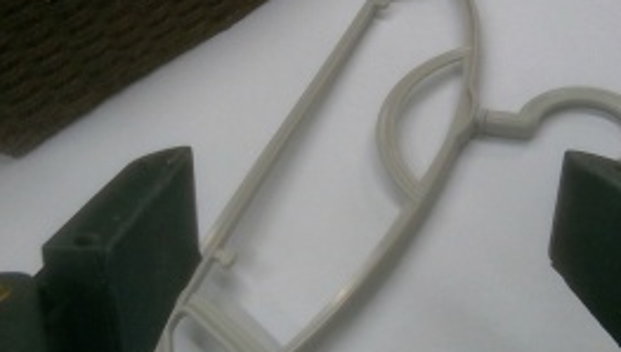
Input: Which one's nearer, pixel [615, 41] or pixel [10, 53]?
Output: Pixel [615, 41].
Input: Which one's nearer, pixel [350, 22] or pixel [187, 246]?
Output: Pixel [187, 246].
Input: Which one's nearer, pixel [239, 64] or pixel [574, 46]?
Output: Pixel [574, 46].
